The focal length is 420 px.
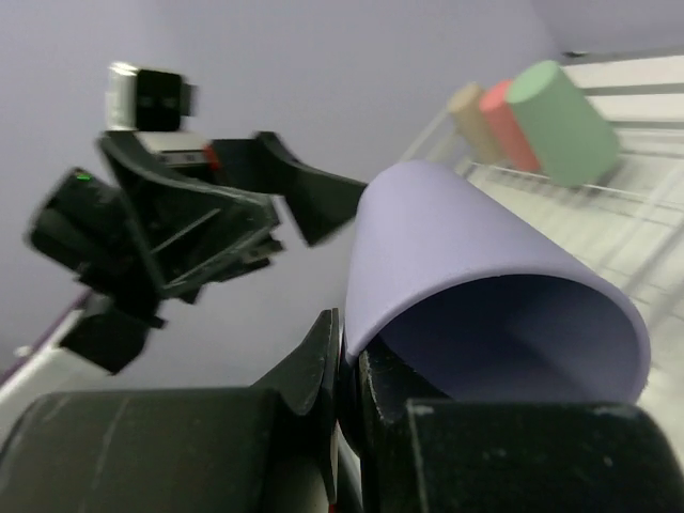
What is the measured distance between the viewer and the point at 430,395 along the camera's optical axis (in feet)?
0.260

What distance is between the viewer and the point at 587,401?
33 millimetres

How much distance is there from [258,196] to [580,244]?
432 mm

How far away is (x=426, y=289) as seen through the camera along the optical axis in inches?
3.61

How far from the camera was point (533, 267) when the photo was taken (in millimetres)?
95

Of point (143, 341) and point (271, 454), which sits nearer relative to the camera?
point (271, 454)

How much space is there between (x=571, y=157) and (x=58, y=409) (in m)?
0.532

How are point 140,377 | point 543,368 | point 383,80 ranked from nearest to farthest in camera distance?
1. point 543,368
2. point 383,80
3. point 140,377

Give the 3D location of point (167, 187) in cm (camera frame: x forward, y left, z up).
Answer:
(23.1, 10.1, 4.2)

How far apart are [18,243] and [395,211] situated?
684mm

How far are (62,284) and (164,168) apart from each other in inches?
21.53

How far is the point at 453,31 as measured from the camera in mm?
692

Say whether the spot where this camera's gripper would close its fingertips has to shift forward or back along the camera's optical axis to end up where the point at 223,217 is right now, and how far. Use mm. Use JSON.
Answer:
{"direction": "forward", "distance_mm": 61}

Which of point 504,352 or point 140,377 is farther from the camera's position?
point 140,377

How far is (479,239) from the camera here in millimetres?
106

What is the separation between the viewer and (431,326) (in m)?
0.167

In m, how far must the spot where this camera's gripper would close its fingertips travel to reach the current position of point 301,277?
0.620

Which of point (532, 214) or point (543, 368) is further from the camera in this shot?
point (532, 214)

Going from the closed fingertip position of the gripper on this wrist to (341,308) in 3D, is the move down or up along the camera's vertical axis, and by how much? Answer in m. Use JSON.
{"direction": "down", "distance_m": 0.069}

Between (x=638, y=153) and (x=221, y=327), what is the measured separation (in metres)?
0.677

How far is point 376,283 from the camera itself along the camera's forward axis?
0.109 metres

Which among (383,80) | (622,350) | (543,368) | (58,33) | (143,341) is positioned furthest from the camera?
(383,80)

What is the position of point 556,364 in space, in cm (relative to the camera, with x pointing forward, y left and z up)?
(13.3, -6.6, -3.2)

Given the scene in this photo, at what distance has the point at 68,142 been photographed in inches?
22.96

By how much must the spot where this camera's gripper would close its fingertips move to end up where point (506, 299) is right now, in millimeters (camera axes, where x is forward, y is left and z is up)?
(10, -61, 4)

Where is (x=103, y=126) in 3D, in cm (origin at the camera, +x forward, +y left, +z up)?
(59.0, 35.1, 19.4)

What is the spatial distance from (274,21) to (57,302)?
21.42 inches
